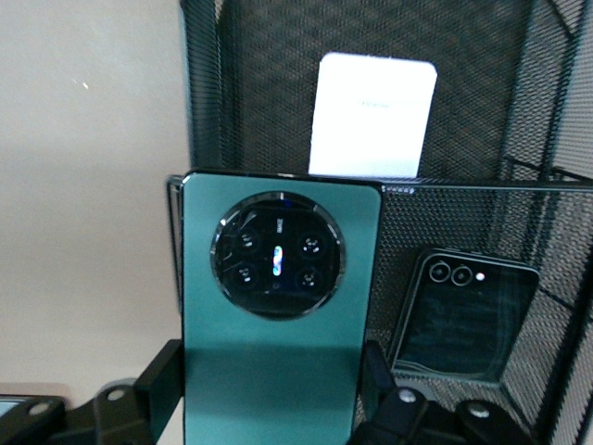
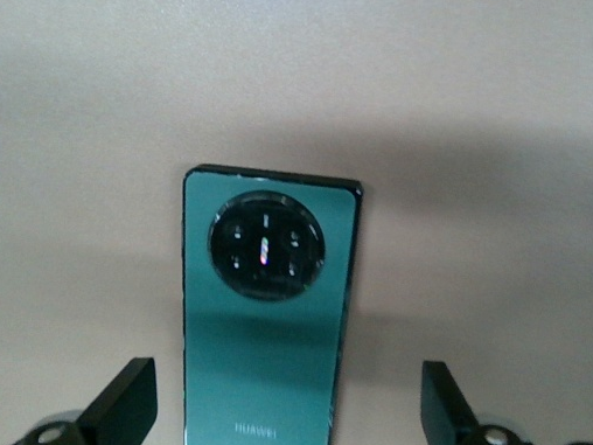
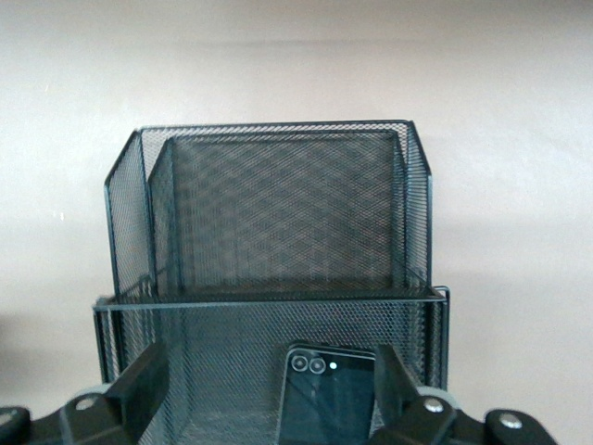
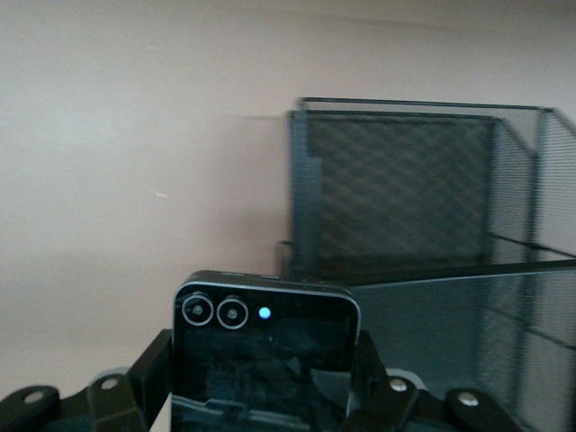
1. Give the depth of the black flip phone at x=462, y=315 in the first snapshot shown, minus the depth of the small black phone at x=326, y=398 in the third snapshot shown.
-55 mm
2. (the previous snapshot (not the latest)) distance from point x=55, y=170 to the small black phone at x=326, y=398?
About 370 mm
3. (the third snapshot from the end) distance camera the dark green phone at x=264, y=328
About 197 mm
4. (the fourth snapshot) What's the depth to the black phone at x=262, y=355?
About 134 mm
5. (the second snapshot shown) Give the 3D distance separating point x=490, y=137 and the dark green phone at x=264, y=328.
About 121 mm
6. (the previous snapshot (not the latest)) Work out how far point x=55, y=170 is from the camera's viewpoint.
About 394 mm
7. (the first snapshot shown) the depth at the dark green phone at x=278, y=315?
About 131 mm
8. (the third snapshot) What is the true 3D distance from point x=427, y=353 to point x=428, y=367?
About 11 mm
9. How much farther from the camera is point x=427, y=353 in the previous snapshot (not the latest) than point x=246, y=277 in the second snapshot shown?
88 mm
